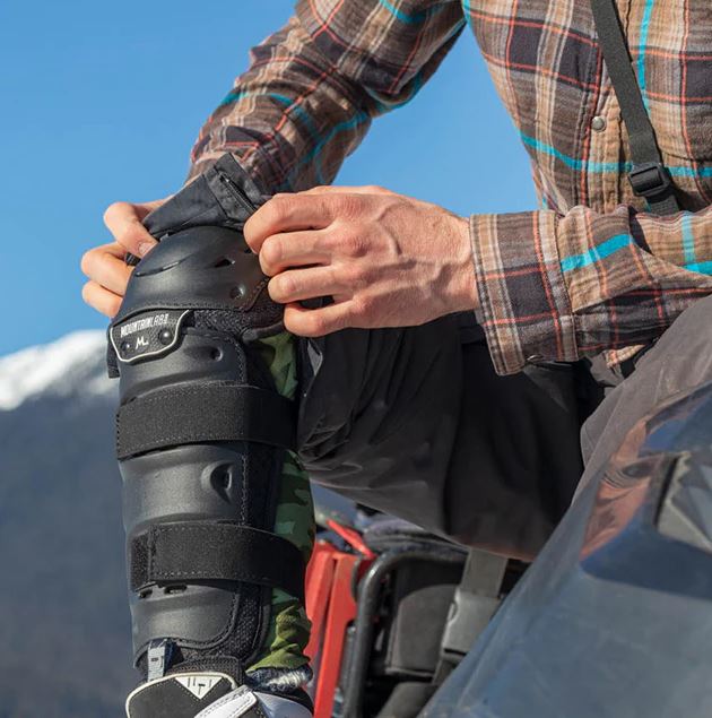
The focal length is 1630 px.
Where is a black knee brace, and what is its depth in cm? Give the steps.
Pixel: (201, 453)
Endpoints: (194, 230), (205, 667)
Size in pixels = sqrt((205 - 194)**2 + (667 - 230)**2) = 437 px
Actual size ~ 30.1 cm
Distance from the camera = focal length * actual size / size in pixels = 1630 * 30.1 / 437 = 112.3 cm
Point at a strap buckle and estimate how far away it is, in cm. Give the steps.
Pixel: (650, 179)
Endpoints: (628, 179), (671, 180)
Size in pixels = sqrt((671 - 628)**2 + (180 - 179)**2) = 43 px
Actual size ~ 3.2 cm
Distance from the camera = focal length * actual size / size in pixels = 1630 * 3.2 / 43 = 121.3 cm
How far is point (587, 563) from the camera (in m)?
0.782
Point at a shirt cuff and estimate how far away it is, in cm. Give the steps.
Pixel: (521, 290)
Endpoints: (508, 214), (535, 362)
Size in pixels = sqrt((535 - 508)**2 + (362 - 214)**2) = 150 px
Actual size ~ 10.8 cm
Distance from the camera = focal length * actual size / size in pixels = 1630 * 10.8 / 150 = 117.4 cm
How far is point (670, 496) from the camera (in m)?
0.788
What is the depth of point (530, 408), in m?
1.329
